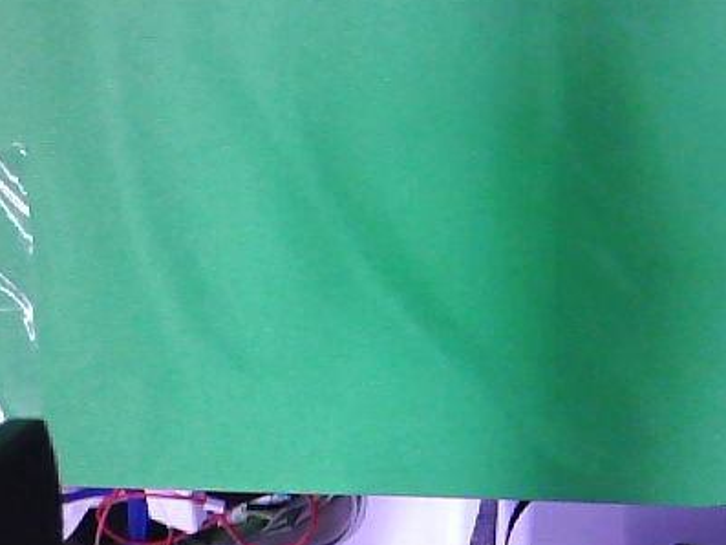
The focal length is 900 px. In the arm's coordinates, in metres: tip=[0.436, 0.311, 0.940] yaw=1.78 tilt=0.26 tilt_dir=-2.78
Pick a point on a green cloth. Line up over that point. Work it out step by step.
Green cloth: at (465, 169)
Where the gripper would land: (414, 269)
Offset right in the image: about 0.018 m
Offset up in the image: about 0.036 m
Image right, in the arm's axes = (cos(yaw), sin(yaw)) = (cos(1.78), sin(1.78)) = (-0.208, 0.978)
Image up, in the arm's axes = (-sin(yaw), cos(yaw)) = (-0.978, -0.208)
Move = offset right * image right + offset up * image up = 0.018 * (-0.208, 0.978) + 0.036 * (-0.978, -0.208) = (-0.039, 0.010) m
Goal = tip + move = (0.436, 0.311) + (-0.039, 0.010) = (0.397, 0.321) m
Distance to move = sqrt((-0.039)^2 + 0.010^2) = 0.040 m
Lined up before moving (within 0.02 m)? 0.040 >= 0.02, so no
